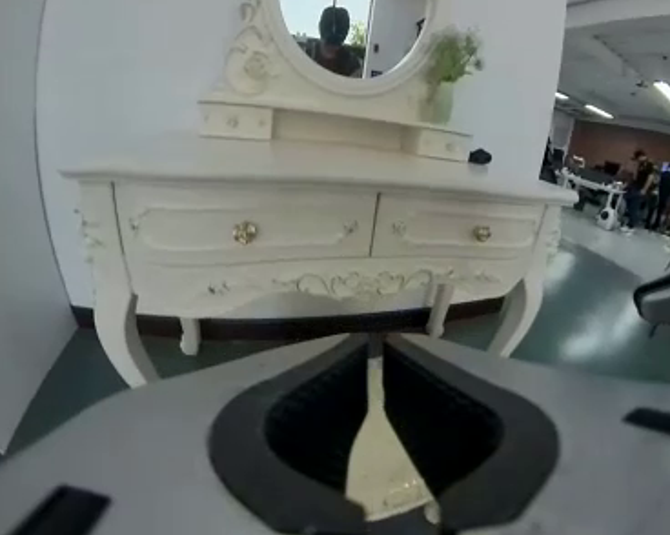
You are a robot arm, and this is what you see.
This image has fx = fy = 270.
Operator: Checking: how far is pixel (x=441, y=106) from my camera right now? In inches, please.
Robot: 24.1 in
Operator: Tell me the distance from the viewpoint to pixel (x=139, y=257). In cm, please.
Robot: 38.0 cm
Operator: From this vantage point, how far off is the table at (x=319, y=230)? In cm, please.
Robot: 42.1 cm
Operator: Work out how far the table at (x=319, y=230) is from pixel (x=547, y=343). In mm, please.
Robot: 1323 mm
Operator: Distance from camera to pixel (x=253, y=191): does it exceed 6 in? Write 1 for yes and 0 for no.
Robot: 1
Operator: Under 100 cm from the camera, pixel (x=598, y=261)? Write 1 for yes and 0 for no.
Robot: 0
